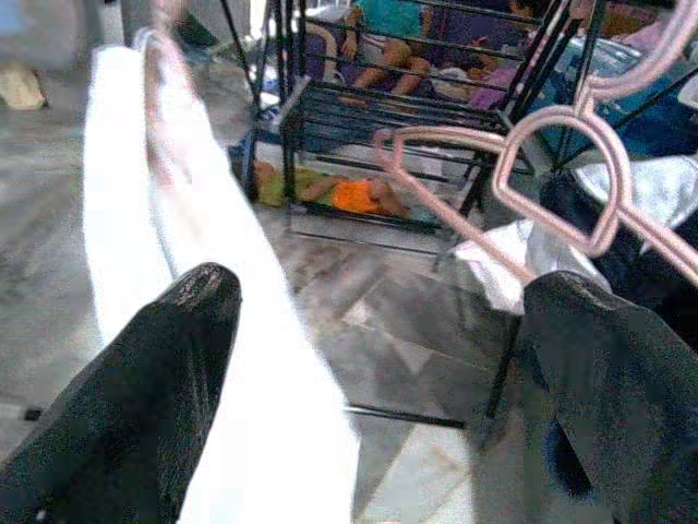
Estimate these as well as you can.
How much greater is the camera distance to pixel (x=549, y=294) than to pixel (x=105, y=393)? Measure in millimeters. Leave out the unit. 33
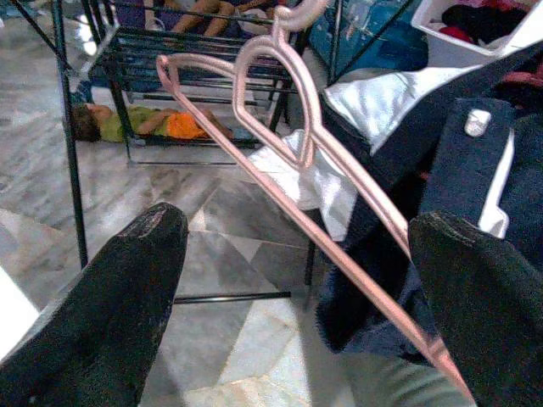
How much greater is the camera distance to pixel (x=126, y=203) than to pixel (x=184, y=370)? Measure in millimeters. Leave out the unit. 308
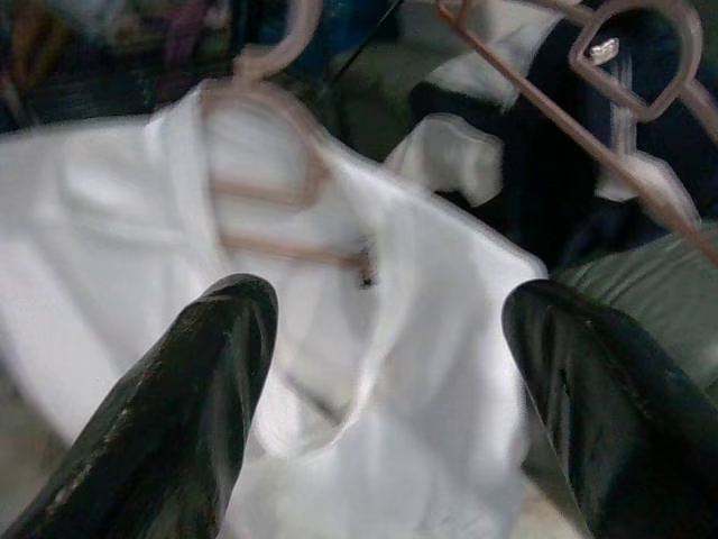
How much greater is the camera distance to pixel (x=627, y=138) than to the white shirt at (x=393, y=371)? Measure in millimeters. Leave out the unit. 109
